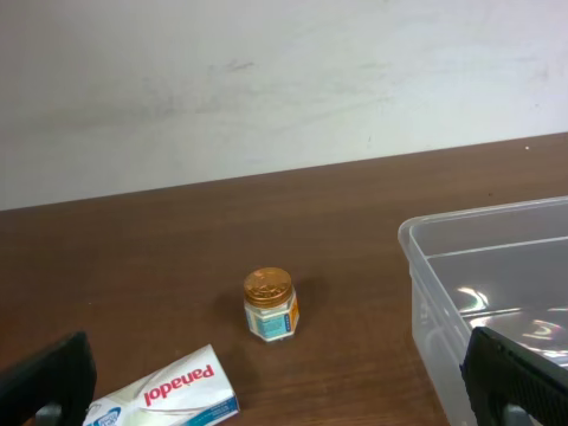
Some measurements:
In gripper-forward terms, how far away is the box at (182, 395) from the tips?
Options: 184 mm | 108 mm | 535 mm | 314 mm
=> 108 mm
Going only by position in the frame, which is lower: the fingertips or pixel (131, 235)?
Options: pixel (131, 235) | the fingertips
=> the fingertips
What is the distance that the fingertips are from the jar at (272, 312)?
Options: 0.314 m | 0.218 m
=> 0.218 m
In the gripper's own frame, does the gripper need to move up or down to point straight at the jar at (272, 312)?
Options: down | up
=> down
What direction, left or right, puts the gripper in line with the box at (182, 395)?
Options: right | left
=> left
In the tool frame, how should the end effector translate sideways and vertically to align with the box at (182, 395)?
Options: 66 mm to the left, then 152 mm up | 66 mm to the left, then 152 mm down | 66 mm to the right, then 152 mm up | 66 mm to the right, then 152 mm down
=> 66 mm to the left, then 152 mm down
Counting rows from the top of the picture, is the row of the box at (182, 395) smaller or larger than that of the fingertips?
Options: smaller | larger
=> larger
